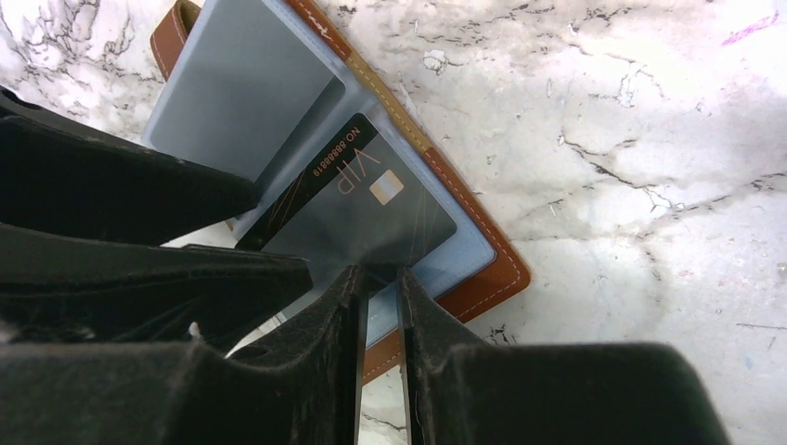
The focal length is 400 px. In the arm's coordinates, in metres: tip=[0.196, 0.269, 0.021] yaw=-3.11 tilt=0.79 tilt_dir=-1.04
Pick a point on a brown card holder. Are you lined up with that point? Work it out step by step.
Brown card holder: pixel (501, 278)
Where the gripper would land, going straight down: (383, 274)
Error right in the picture ~ 0.042 m
Error up in the picture ~ 0.002 m
Picture right, in the arm's axes = (cos(yaw), sin(yaw)) = (cos(-3.11), sin(-3.11)) = (-1.000, -0.032)
Picture up, in the arm's axes = (-sin(yaw), cos(yaw)) = (0.032, -1.000)
Move = error right * picture right + error up * picture up = 0.042 * (-1.000, -0.032) + 0.002 * (0.032, -1.000) = (-0.042, -0.003) m
Target = tip + move = (0.196, 0.269) + (-0.042, -0.003) = (0.154, 0.266) m
Distance to move = sqrt((-0.042)**2 + (-0.003)**2) = 0.042 m
Lined up (within 0.02 m)? 0.042 >= 0.02, so no
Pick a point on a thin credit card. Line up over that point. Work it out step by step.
Thin credit card: pixel (356, 213)
Where the gripper would land, going straight down: (383, 274)
Error right in the picture ~ -0.010 m
Error up in the picture ~ 0.022 m
Picture right, in the arm's axes = (cos(yaw), sin(yaw)) = (cos(-3.11), sin(-3.11)) = (-1.000, -0.032)
Picture up, in the arm's axes = (-sin(yaw), cos(yaw)) = (0.032, -1.000)
Move = error right * picture right + error up * picture up = -0.010 * (-1.000, -0.032) + 0.022 * (0.032, -1.000) = (0.011, -0.022) m
Target = tip + move = (0.196, 0.269) + (0.011, -0.022) = (0.207, 0.247) m
Distance to move = sqrt(0.011**2 + (-0.022)**2) = 0.025 m
Lined up to begin with (within 0.02 m)? 0.025 >= 0.02, so no
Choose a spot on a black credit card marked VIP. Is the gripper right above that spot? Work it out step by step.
Black credit card marked VIP: pixel (356, 133)
Where the gripper would land, going straight down: (383, 274)
Error right in the picture ~ -0.009 m
Error up in the picture ~ 0.051 m
Picture right, in the arm's axes = (cos(yaw), sin(yaw)) = (cos(-3.11), sin(-3.11)) = (-1.000, -0.032)
Picture up, in the arm's axes = (-sin(yaw), cos(yaw)) = (0.032, -1.000)
Move = error right * picture right + error up * picture up = -0.009 * (-1.000, -0.032) + 0.051 * (0.032, -1.000) = (0.011, -0.051) m
Target = tip + move = (0.196, 0.269) + (0.011, -0.051) = (0.207, 0.218) m
Distance to move = sqrt(0.011**2 + (-0.051)**2) = 0.052 m
Lined up (within 0.02 m)? 0.052 >= 0.02, so no
